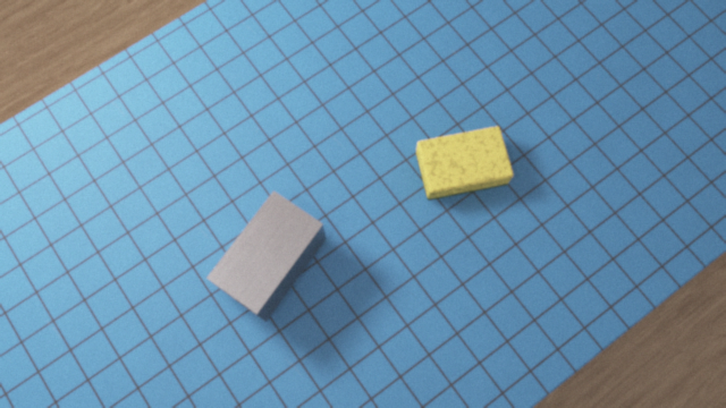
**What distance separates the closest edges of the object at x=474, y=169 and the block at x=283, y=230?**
12.1 centimeters

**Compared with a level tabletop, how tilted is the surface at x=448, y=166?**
0 deg

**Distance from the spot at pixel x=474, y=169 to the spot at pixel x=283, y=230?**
21.8 centimeters

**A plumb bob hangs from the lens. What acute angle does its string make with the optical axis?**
17 deg

